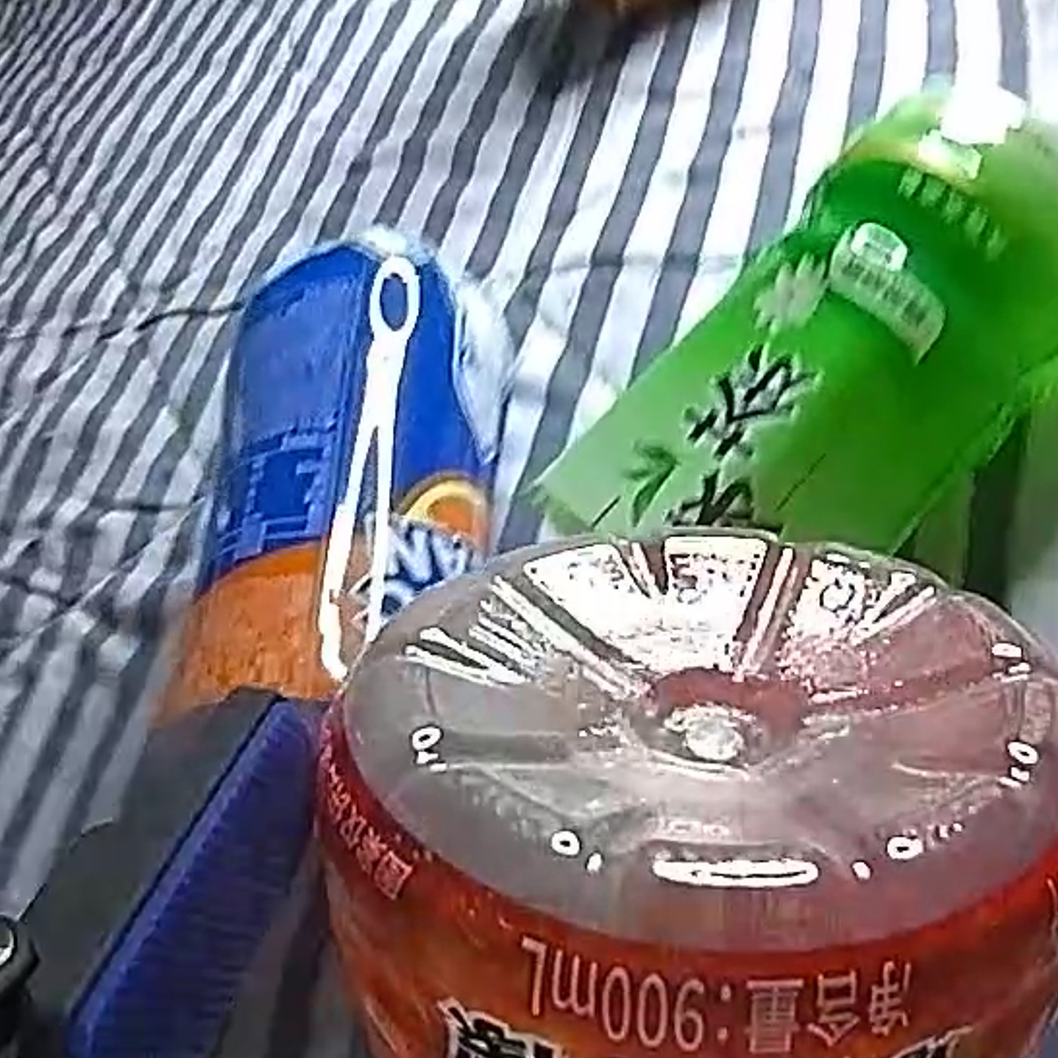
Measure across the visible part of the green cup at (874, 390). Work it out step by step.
Physical size ≈ 5.6 cm
Edge pixels: (745, 269), (965, 474)
Size in pixels = sqrt((965 - 745)^2 + (474 - 269)^2) = 301 px
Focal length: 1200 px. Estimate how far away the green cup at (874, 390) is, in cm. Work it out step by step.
Distance from the camera = focal length * physical size / size in pixels = 1200 * 5.6 / 301 = 22.3 cm
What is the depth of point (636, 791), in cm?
10.9
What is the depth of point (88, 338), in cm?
39.1
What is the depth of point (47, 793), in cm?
27.0
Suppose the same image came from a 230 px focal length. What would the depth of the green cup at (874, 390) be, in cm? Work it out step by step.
Distance from the camera = focal length * physical size / size in pixels = 230 * 5.6 / 301 = 4.3 cm
